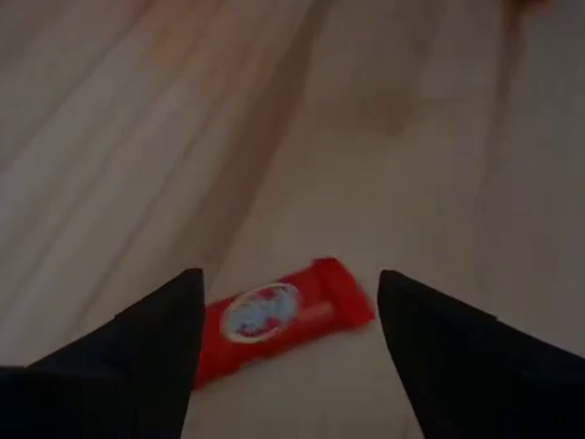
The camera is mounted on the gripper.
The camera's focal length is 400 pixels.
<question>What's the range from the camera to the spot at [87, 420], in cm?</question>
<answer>Approx. 4.7 cm.</answer>
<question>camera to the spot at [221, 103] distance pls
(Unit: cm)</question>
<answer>Approx. 24.4 cm.</answer>
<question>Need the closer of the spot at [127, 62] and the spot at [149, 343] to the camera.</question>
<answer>The spot at [149, 343].</answer>
